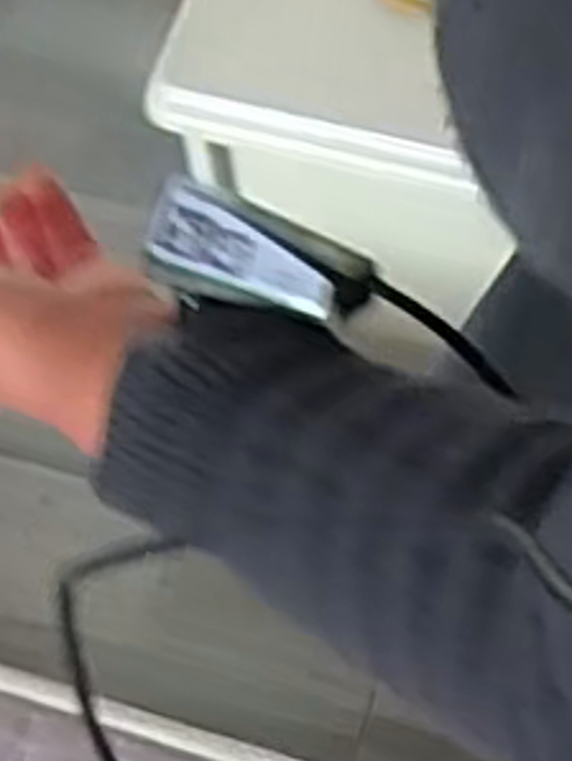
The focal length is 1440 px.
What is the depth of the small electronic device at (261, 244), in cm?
44.6
